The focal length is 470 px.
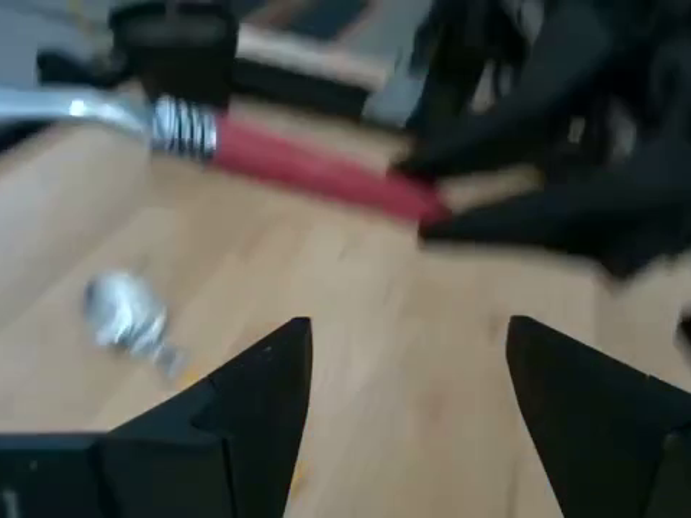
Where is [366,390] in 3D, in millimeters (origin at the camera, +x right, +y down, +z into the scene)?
(13, 84, 296)

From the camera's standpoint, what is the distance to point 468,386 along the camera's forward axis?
11.86 inches

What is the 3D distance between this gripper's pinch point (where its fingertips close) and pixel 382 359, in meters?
0.210

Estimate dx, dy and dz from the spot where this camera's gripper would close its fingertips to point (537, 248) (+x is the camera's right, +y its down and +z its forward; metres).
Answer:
(0.048, -0.024, 0.039)

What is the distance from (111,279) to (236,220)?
4.72 inches

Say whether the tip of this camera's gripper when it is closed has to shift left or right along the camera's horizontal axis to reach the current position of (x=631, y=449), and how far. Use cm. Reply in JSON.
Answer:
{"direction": "right", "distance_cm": 2.5}

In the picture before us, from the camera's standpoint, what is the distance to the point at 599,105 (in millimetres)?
156

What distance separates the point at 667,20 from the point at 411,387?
23.0 cm

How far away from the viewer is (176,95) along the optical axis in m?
0.458

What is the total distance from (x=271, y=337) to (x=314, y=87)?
0.507 m

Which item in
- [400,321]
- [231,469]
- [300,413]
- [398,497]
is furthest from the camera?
[400,321]

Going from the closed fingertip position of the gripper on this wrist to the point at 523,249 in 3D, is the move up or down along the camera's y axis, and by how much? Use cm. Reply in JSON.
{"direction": "up", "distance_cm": 2.3}

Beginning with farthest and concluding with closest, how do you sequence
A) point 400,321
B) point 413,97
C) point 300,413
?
point 413,97, point 400,321, point 300,413

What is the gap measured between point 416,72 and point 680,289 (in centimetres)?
38.2

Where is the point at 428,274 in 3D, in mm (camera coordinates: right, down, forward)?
(66, 12, 371)

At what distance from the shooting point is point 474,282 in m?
0.368

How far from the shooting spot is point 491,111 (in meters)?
0.152

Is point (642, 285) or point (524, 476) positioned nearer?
point (524, 476)

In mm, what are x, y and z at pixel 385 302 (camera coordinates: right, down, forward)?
(30, 33, 347)

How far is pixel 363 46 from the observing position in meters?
2.855

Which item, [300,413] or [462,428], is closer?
[300,413]

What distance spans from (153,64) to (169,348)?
0.271 meters

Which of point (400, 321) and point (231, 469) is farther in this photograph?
point (400, 321)

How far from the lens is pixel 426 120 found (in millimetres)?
502

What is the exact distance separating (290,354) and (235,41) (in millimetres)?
454

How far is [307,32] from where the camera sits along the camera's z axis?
294.0 centimetres

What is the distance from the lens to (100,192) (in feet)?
1.366
